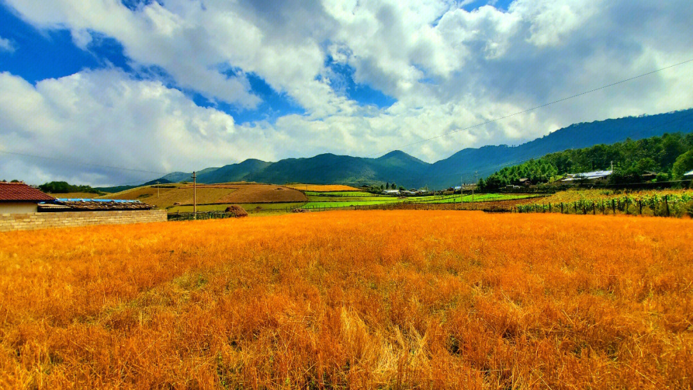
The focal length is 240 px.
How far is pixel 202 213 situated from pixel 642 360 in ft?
170

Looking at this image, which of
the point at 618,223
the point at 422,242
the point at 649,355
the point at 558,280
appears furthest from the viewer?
the point at 618,223

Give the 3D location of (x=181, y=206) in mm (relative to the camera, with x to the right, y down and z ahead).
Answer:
(-46673, 3366, 67562)

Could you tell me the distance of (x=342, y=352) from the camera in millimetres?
2863

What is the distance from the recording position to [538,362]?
2.66 m

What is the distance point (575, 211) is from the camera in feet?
108

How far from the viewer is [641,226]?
14188mm

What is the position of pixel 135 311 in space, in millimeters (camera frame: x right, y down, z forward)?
(-3843, 2123, 4344)

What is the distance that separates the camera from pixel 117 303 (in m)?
4.76

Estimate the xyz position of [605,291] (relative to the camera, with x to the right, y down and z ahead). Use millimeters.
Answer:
(5340, 1992, 4914)

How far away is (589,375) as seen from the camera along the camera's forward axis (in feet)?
7.95

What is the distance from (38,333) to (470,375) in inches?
228

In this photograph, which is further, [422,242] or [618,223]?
[618,223]

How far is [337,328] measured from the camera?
133 inches

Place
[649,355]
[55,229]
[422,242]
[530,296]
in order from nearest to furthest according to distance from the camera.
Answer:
[649,355] < [530,296] < [422,242] < [55,229]

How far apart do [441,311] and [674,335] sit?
288 centimetres

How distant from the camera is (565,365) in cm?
251

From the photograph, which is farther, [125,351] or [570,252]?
[570,252]

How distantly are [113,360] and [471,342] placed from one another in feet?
14.4

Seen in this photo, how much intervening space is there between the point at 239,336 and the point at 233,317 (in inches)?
18.6

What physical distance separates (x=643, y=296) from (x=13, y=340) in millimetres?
10515

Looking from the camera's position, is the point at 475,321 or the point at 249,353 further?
the point at 475,321

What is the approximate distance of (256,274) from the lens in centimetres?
630
